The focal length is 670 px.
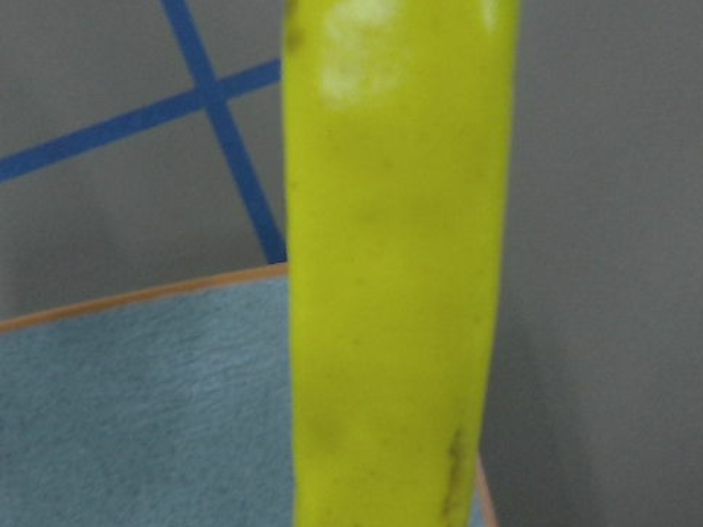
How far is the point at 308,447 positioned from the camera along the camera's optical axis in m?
0.12

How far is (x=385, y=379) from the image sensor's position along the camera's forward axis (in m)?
0.11

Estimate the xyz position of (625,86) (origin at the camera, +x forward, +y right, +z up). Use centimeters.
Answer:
(31.7, 12.5, 8.1)

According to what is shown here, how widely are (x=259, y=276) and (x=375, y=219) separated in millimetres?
134

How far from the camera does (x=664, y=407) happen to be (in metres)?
0.30

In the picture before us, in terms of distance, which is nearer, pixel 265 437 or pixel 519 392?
pixel 265 437

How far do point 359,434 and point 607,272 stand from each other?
228mm

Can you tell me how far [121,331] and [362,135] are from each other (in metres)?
0.16

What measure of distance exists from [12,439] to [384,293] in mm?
189

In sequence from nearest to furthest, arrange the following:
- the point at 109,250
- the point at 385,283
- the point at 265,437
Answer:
the point at 385,283 → the point at 265,437 → the point at 109,250

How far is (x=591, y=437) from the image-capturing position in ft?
0.99

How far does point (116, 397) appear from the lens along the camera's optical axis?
24.1 centimetres

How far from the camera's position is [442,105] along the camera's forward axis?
10.2cm

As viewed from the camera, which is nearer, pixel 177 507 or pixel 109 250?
pixel 177 507

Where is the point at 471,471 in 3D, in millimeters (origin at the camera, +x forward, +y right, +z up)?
(121, 22, -38)

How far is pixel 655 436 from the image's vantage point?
304 millimetres

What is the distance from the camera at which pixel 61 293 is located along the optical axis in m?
0.29

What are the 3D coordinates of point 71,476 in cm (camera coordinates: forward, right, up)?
(24.0, -10.2, -7.8)

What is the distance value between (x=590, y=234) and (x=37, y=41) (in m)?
0.26

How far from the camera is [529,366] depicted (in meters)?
0.30

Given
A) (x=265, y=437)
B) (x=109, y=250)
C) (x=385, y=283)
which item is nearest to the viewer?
(x=385, y=283)

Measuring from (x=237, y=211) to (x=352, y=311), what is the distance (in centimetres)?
19.7

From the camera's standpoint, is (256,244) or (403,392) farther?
(256,244)
